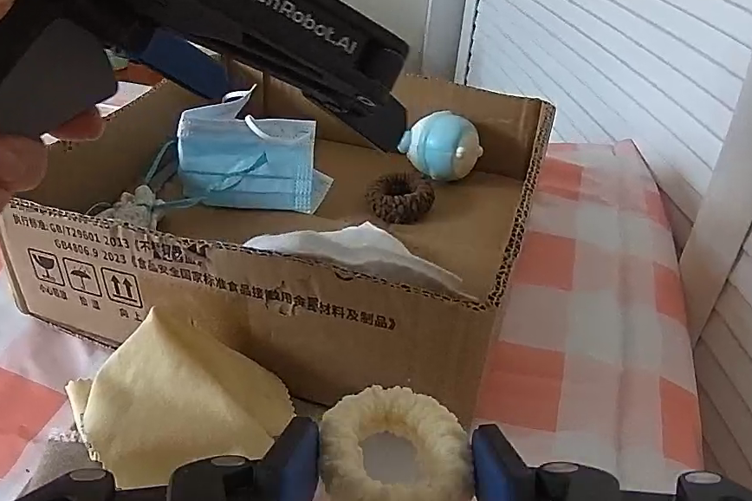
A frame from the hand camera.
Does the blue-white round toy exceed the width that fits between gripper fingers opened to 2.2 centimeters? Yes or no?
yes
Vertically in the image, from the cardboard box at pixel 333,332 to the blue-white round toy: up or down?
up
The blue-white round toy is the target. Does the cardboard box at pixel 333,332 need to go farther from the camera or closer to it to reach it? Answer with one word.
farther
